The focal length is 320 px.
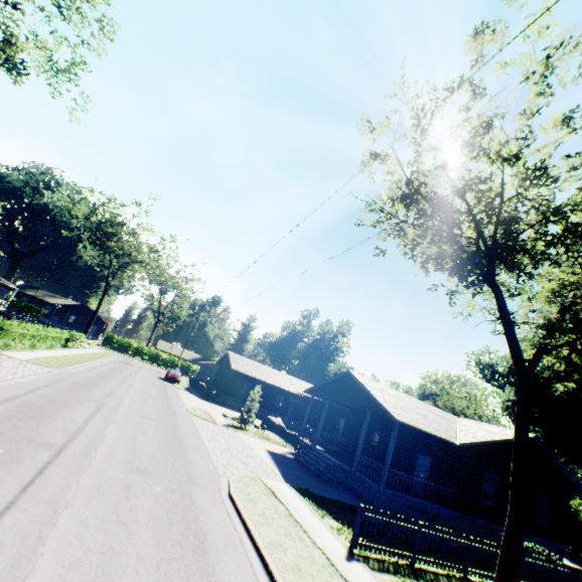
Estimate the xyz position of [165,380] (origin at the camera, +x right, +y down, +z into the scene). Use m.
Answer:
(-16.57, 11.85, 42.26)

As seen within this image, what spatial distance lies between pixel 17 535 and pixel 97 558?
1.33 metres

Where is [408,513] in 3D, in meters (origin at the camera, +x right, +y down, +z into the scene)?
(6.69, 12.70, 18.22)

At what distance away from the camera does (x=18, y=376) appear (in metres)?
15.3

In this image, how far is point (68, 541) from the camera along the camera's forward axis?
5528mm

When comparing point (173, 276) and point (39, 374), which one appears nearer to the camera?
point (39, 374)

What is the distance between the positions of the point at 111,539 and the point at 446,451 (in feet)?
62.5

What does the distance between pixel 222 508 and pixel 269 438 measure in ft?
57.8

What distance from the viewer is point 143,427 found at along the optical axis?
14.8 m

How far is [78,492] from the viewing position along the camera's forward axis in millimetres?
7171

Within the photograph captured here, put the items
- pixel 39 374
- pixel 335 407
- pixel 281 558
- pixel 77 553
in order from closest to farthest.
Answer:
pixel 77 553
pixel 281 558
pixel 39 374
pixel 335 407

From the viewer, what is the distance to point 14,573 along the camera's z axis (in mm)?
4468

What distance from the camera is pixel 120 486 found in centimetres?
822

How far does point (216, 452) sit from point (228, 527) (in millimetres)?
7334

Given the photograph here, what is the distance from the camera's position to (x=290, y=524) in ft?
32.1

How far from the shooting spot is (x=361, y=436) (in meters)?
18.9

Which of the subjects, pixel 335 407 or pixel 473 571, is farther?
pixel 335 407

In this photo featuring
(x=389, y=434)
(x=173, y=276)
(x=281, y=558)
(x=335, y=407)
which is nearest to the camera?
(x=281, y=558)

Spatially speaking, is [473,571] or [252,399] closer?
[473,571]

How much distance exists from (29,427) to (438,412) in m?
23.5

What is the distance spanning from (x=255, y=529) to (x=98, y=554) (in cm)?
426

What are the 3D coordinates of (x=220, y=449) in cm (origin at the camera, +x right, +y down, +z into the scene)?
(-357, 800, 1604)

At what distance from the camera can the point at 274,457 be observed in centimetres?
1940
